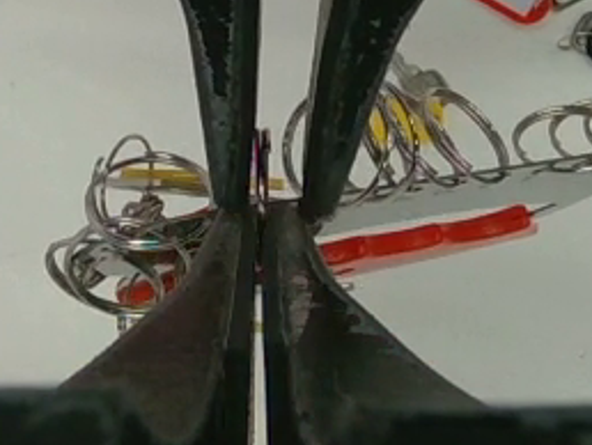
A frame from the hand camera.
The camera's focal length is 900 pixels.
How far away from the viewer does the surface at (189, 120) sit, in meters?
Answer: The camera is 0.49 m from the surface at (189, 120).
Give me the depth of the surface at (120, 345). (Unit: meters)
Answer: Roughly 0.09 m from the viewpoint.
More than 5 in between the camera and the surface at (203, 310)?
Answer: no
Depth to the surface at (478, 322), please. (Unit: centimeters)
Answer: The surface at (478, 322) sits about 43 cm away.
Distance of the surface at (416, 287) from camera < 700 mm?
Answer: yes
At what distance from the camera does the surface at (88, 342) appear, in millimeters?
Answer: That's 510 mm.
